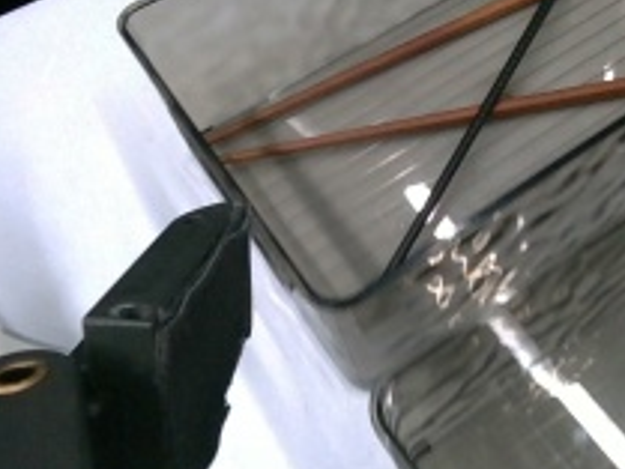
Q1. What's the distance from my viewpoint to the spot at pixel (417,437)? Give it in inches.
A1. 7.8in

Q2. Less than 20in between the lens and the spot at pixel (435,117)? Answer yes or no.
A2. yes

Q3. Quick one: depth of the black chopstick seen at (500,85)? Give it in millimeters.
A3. 281mm

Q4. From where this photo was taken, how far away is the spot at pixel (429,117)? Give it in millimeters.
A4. 286mm

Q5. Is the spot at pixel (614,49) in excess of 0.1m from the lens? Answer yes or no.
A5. yes

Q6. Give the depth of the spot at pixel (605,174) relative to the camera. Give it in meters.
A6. 0.200m

